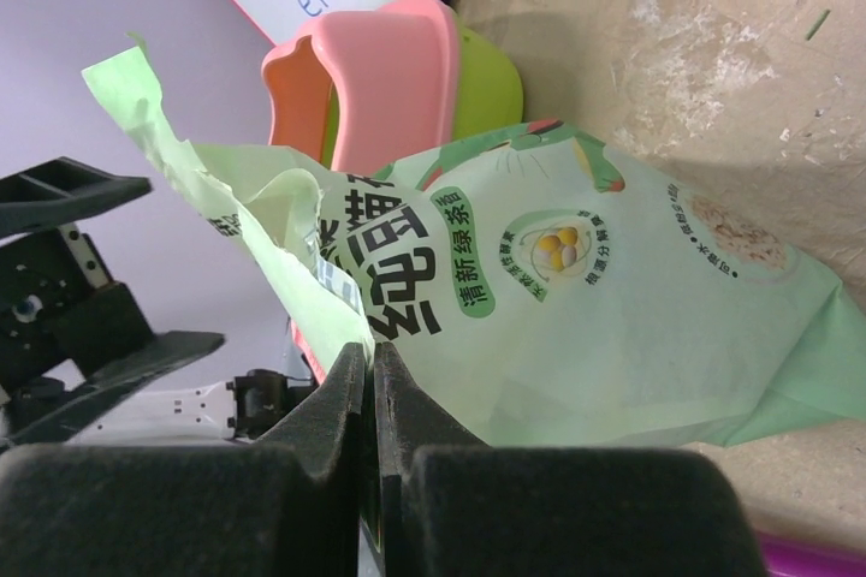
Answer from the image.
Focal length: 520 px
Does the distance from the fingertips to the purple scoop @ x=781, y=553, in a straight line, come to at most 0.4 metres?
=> yes
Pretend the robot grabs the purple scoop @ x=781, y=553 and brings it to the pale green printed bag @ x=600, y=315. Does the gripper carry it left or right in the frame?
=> left
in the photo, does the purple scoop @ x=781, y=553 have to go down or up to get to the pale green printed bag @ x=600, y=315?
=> up
